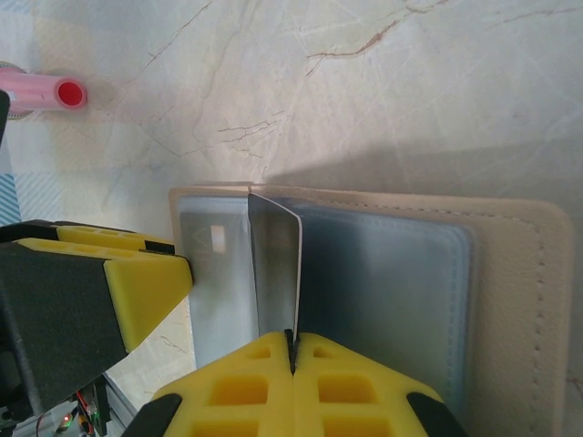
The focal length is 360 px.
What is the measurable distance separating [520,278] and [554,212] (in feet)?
0.05

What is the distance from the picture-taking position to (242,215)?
0.14 metres

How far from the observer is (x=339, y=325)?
0.349 feet

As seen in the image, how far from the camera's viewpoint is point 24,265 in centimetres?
11.6

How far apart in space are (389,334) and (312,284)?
2.8 centimetres

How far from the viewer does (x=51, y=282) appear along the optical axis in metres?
0.12

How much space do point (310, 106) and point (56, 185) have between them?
1.157ft

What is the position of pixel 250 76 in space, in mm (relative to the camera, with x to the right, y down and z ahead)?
(-13, -51, 127)

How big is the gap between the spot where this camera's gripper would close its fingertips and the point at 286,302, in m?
0.03

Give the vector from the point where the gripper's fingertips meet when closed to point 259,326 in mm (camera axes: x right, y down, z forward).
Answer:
(-12, 5, 43)

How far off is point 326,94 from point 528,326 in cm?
7.7

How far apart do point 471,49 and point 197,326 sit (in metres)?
0.15

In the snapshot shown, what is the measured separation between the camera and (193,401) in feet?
0.20

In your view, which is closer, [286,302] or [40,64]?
[286,302]

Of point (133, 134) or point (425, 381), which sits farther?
point (133, 134)

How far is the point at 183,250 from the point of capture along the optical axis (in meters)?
0.16

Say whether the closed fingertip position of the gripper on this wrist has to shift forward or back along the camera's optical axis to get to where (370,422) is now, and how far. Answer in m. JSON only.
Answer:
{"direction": "back", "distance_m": 0.035}

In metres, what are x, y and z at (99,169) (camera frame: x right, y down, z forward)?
(-0.138, -0.037, 0.262)

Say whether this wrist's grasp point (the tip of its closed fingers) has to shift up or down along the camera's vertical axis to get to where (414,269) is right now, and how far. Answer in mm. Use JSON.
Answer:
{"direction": "up", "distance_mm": 23}

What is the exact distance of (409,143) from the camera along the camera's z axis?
0.293 feet

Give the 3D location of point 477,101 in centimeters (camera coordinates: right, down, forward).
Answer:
(4.1, -2.6, 7.7)

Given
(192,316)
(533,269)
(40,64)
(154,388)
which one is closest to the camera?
(533,269)

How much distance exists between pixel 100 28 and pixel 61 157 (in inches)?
6.46

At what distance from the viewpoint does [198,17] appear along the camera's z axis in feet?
0.47

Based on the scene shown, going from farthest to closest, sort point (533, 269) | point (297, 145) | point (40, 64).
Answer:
point (40, 64) > point (297, 145) > point (533, 269)

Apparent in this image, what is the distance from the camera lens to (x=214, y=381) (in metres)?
0.07

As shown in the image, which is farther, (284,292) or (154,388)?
(154,388)
